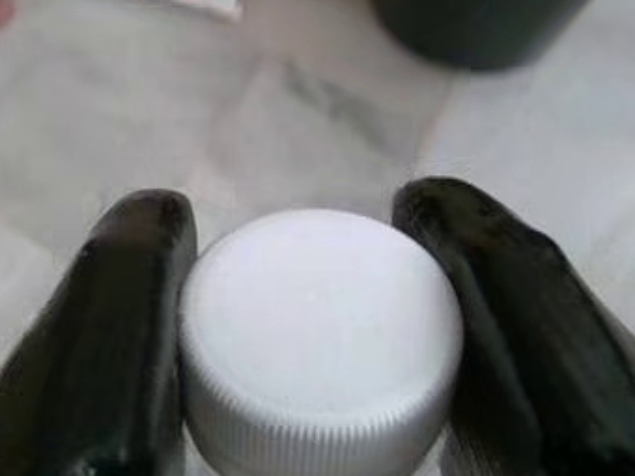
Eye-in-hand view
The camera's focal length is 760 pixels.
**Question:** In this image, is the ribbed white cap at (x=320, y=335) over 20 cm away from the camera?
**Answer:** Nope.

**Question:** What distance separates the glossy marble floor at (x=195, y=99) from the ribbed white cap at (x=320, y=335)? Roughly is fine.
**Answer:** About 78 cm.

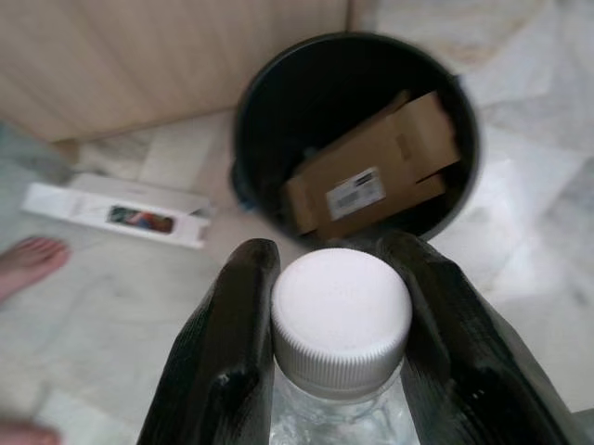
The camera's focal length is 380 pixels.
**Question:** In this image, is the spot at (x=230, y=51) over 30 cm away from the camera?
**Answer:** Yep.

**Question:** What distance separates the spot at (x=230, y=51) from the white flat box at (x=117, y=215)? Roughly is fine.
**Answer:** About 39 cm.

